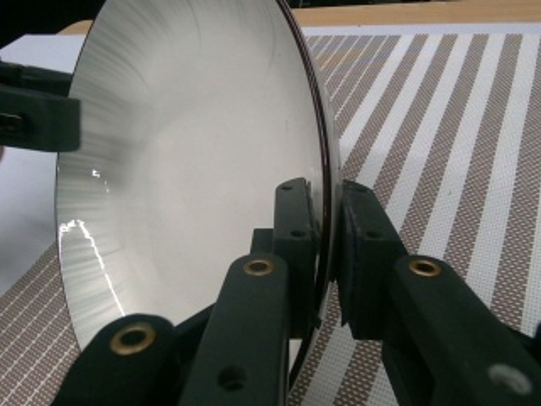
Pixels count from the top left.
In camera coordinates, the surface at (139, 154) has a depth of 19.2 centimetres.
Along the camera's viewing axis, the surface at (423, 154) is 20.6 centimetres out.
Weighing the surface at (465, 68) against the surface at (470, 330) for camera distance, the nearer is the surface at (470, 330).
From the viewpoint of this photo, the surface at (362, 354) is 14.4 centimetres away.
